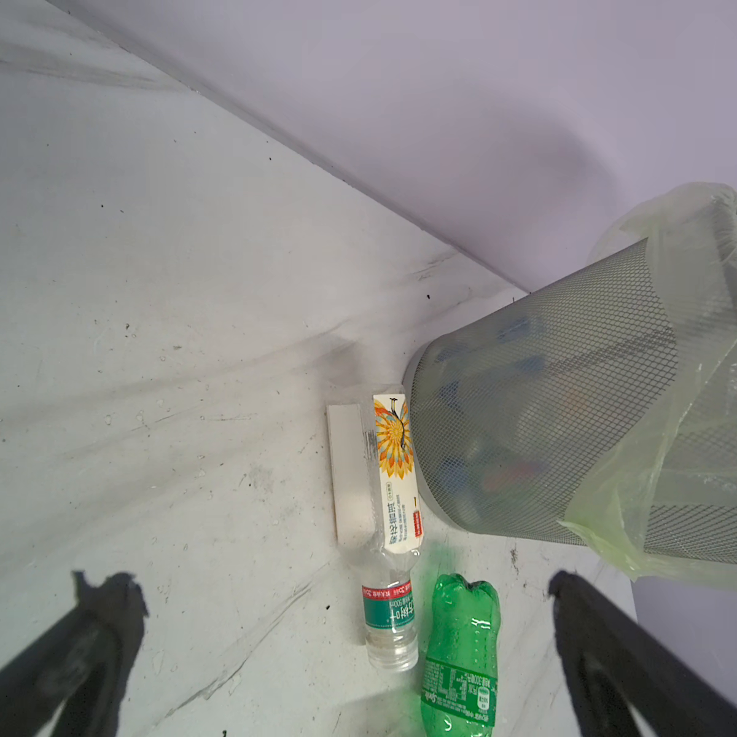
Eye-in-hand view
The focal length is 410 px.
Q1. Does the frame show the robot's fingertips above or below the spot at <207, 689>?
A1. In the frame, the robot's fingertips are above the spot at <207, 689>.

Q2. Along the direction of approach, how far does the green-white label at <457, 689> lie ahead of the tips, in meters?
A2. About 0.126 meters along the axis.

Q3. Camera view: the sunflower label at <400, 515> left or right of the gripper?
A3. From what I can see, right.

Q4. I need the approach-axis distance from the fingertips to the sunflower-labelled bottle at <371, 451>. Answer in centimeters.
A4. About 20.2 centimeters, forward only.

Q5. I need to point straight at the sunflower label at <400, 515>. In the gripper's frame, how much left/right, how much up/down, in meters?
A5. The sideways and vertical offset from the gripper's axis to the sunflower label at <400, 515> is 0.037 meters to the right and 0.156 meters down.

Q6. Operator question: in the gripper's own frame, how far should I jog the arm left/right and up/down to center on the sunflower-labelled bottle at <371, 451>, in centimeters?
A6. Go 1.5 centimeters to the right and 12.0 centimeters down.

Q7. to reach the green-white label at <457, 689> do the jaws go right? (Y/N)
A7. Y

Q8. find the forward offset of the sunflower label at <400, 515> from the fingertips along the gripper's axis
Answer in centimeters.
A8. That'd be 17.4 centimeters.

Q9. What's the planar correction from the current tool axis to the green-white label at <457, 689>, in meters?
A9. In the tool frame, pointing the fingers straight at the green-white label at <457, 689> calls for a shift of 0.085 meters to the right and 0.287 meters down.

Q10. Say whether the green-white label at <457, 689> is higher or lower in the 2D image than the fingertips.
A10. In the 2D image, the green-white label at <457, 689> appears lower than the fingertips.

